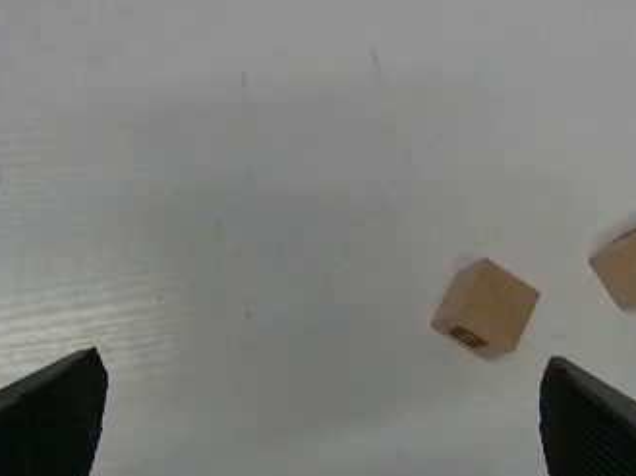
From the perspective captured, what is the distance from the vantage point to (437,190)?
13.88 inches

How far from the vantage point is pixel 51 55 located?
0.329m

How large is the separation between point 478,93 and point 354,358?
0.144 meters

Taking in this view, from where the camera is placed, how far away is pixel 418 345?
0.333 m

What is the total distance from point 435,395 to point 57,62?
0.712 ft

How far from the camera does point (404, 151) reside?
13.92 inches

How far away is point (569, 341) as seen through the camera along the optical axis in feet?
1.145

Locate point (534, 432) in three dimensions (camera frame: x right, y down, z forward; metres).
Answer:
(0.098, 0.088, 0.334)

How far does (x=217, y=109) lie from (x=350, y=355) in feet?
0.403

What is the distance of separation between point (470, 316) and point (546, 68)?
0.146m

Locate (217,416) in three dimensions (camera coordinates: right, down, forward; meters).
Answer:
(-0.041, 0.073, 0.307)

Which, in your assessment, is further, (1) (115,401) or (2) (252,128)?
(2) (252,128)

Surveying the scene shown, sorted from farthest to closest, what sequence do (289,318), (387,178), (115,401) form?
(387,178), (289,318), (115,401)

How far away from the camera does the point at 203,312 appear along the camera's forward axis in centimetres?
31.7

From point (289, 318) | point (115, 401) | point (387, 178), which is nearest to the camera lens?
point (115, 401)

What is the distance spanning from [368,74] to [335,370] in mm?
139

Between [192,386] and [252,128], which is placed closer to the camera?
[192,386]

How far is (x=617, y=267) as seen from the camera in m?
0.347

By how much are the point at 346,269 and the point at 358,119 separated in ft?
0.235

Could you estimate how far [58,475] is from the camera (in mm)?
127

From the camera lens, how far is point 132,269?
315 millimetres

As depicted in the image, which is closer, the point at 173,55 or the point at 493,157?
the point at 173,55

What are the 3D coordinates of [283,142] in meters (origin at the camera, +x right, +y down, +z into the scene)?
(-0.015, -0.042, 0.342)
